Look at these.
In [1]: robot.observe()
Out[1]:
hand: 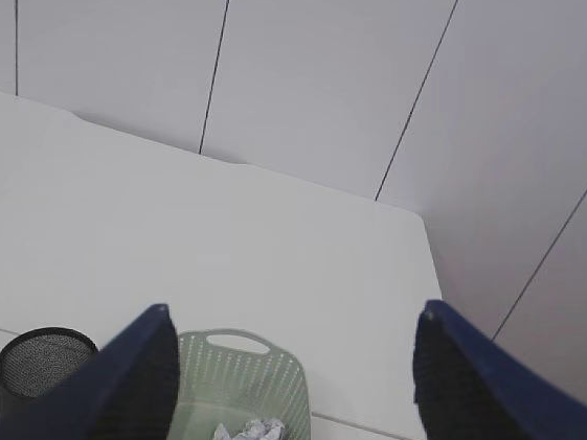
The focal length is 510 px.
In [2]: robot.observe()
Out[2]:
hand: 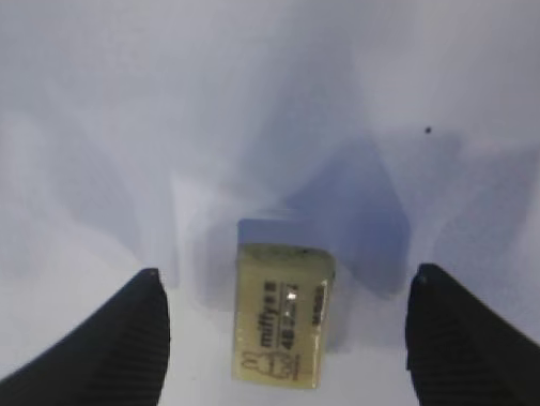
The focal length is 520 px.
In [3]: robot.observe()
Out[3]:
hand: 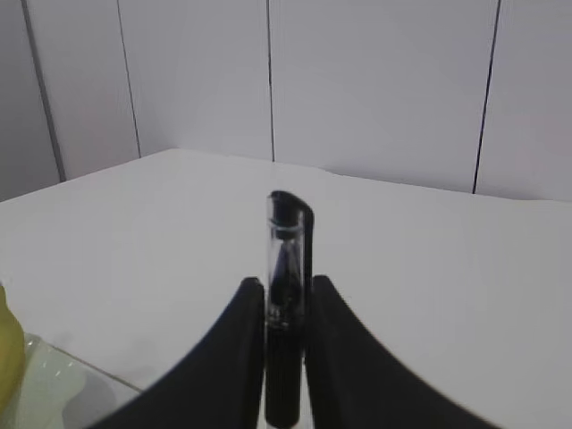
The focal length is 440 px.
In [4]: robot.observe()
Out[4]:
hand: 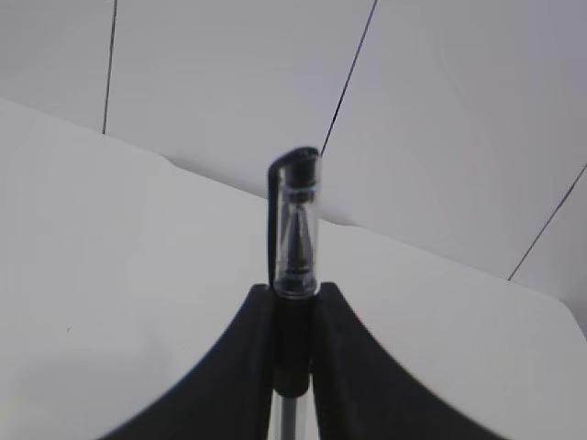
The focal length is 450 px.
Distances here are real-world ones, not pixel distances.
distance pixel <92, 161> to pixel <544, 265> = 79.5 centimeters.
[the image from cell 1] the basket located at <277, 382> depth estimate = 56.8 centimeters.
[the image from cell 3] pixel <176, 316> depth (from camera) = 43.2 centimeters.
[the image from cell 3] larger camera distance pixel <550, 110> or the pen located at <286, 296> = Pixel <550, 110>.
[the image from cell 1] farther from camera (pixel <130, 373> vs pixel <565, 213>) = Pixel <565, 213>.
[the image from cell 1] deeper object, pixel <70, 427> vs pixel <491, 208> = Pixel <491, 208>.
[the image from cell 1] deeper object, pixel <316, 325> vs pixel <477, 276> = Pixel <477, 276>.
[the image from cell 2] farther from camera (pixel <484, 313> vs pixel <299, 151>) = Pixel <299, 151>.
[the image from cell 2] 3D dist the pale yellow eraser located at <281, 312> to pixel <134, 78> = 6.1 centimeters.
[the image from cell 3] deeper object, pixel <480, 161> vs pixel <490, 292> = Pixel <480, 161>.
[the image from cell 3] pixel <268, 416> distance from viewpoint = 11.5 centimeters.
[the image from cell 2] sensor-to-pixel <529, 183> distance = 11.1 centimeters.
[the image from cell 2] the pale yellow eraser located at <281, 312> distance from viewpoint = 12.0 centimeters.
